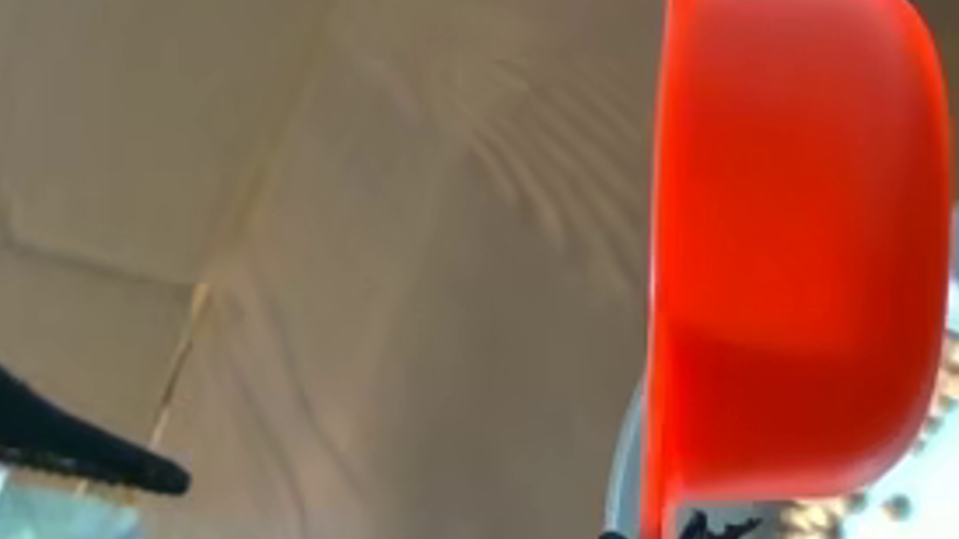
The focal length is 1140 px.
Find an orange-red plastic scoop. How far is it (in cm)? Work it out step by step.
Pixel: (799, 243)
Endpoints: (653, 304), (943, 315)
Size in pixels = sqrt((943 - 653)**2 + (315 - 304)**2) = 290 px
Real size ~ 2.7 cm
Distance from the camera = focal length * real size / size in pixels = 1140 * 2.7 / 290 = 10.6 cm
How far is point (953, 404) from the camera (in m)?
0.26
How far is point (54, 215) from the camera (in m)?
0.91
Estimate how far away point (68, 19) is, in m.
0.86
